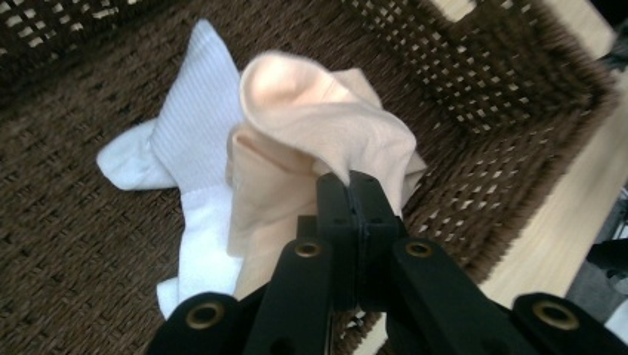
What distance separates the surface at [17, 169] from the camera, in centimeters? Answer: About 19.3 cm.
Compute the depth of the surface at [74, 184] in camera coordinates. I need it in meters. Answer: About 0.200 m from the camera.
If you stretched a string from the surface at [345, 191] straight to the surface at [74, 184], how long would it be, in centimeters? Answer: That's roughly 18.7 cm.
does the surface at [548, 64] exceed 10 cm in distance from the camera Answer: Yes
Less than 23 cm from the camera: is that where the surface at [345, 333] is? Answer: Yes
